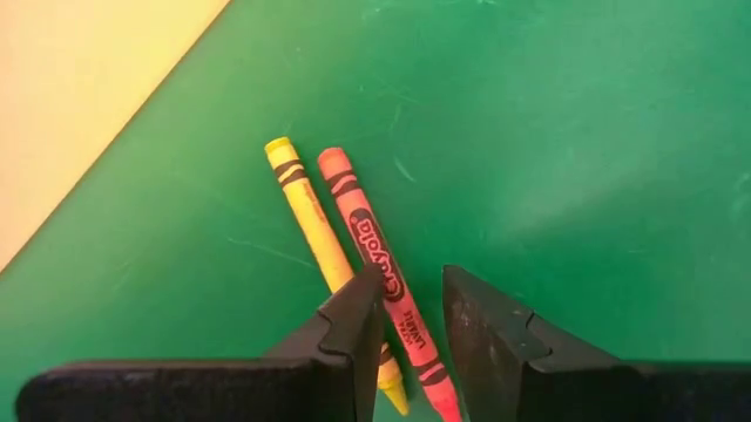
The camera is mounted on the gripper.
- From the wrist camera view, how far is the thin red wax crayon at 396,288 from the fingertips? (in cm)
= 0.6
